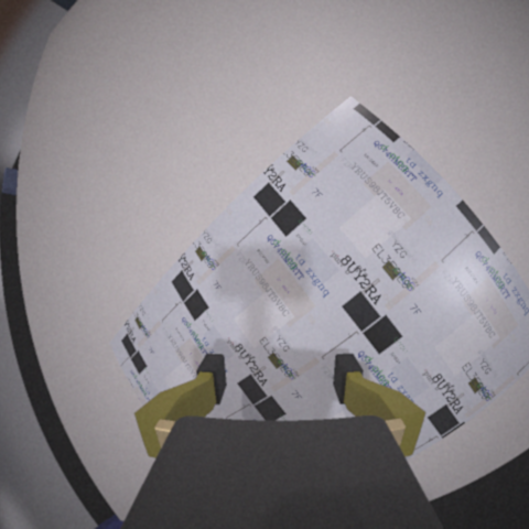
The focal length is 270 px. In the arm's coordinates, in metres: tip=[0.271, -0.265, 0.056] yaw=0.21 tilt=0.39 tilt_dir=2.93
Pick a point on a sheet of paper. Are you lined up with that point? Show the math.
Sheet of paper: pixel (341, 285)
Going straight down, the gripper lands at: (291, 360)
Gap right in the image ~ 0.029 m
Gap up in the image ~ 0.047 m
Image right, in the arm's axes = (cos(yaw), sin(yaw)) = (cos(0.21), sin(0.21)) = (0.978, 0.208)
Image up, in the arm's axes = (-sin(yaw), cos(yaw)) = (-0.208, 0.978)
Move = gap right * image right + gap up * image up = 0.029 * (0.978, 0.208) + 0.047 * (-0.208, 0.978) = (0.019, 0.052) m
Goal = tip + move = (0.271, -0.265) + (0.019, 0.052) = (0.290, -0.213) m
Distance to move = sqrt(0.019**2 + 0.052**2) = 0.055 m
Lined up (within 0.02 m)? 0.055 >= 0.02, so no
